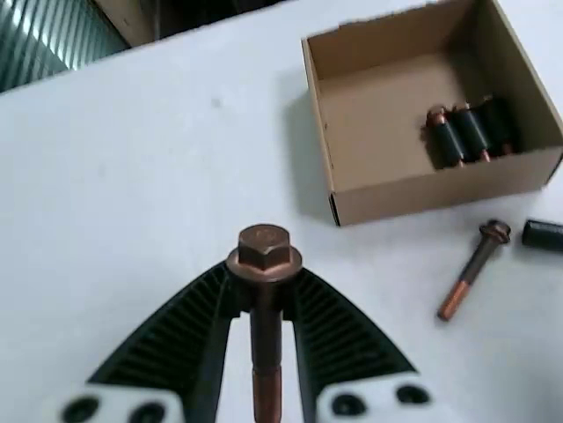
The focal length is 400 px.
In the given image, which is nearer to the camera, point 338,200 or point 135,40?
point 338,200

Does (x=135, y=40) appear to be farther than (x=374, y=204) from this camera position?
Yes

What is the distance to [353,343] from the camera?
0.303 feet

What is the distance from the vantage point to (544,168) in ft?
0.86

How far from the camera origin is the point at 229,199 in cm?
35.3

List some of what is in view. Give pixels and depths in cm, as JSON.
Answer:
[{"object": "copper bolt", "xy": [264, 249], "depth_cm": 11.2}]

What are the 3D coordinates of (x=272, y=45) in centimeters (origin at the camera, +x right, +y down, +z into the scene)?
(-1.1, -17.6, 42.5)

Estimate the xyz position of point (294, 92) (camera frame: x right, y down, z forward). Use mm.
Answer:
(12, -116, 390)

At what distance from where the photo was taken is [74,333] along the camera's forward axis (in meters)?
0.33

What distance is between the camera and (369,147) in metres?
0.34

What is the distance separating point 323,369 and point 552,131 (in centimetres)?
25.0

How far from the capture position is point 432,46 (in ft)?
1.13

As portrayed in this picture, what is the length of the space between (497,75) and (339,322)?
29.9 cm

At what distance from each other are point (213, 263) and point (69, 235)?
15.7 centimetres

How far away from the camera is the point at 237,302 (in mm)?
115

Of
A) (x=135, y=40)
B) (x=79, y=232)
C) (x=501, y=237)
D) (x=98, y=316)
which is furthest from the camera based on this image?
(x=135, y=40)

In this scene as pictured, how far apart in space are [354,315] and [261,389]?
0.196 ft

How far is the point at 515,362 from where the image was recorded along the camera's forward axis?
0.789ft
